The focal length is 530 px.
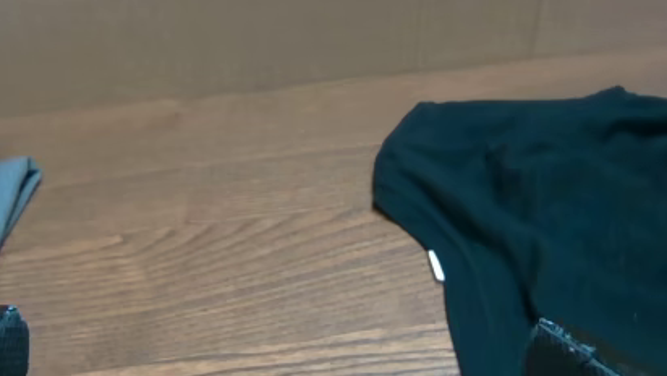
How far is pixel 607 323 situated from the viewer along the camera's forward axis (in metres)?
0.32

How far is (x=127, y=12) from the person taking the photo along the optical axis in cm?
52.4

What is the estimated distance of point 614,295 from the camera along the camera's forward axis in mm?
334

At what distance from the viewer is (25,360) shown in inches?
3.68

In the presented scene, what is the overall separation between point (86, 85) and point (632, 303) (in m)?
0.54

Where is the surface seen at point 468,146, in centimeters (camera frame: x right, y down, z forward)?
(11.5, -3.7, 46.7)

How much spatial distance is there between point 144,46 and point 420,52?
12.44 inches

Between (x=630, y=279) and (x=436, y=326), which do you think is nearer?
(x=436, y=326)

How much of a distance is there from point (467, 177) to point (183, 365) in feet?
0.84

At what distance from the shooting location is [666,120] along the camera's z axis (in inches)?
19.06

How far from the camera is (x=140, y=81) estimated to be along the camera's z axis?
1.877 feet

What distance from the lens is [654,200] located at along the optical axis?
1.337ft

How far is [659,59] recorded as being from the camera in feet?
2.10

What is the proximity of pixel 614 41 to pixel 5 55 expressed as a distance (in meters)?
0.71

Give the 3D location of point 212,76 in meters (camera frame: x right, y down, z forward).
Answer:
(-0.139, -0.127, 0.586)

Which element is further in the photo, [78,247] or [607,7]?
[607,7]

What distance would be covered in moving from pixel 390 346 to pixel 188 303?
0.415 feet

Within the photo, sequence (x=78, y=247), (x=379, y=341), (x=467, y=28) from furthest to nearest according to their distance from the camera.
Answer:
(x=467, y=28) → (x=78, y=247) → (x=379, y=341)

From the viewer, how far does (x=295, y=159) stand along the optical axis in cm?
47.3

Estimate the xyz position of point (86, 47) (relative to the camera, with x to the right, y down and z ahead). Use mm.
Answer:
(-268, -152, 537)

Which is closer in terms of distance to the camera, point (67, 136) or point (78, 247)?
point (78, 247)

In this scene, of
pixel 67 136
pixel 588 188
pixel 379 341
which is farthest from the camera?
pixel 67 136

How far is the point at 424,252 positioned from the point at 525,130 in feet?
0.60
